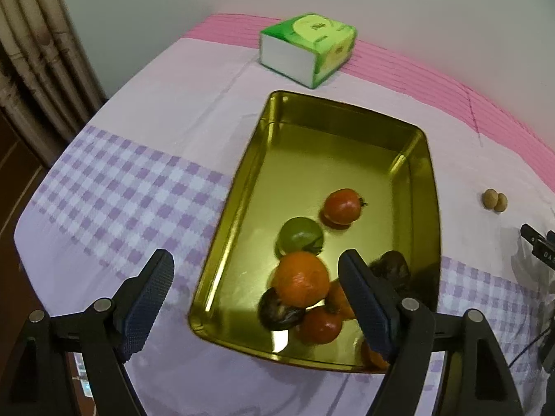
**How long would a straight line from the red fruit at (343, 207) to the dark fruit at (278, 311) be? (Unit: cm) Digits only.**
10.2

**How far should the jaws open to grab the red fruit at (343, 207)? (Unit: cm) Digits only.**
3.5

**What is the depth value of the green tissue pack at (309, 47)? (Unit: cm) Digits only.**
28.4

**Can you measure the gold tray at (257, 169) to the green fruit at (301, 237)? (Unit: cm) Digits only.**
9.2

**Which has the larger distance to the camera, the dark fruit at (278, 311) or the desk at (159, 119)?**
desk

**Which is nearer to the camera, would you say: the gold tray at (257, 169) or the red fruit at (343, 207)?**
red fruit

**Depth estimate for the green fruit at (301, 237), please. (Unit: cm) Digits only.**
18.9

